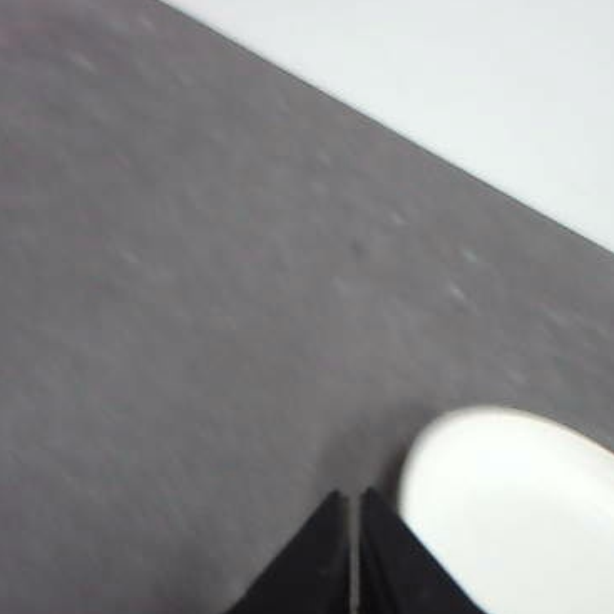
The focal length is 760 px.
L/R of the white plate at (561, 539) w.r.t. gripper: right
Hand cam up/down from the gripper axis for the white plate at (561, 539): down
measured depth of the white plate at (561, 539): 36cm
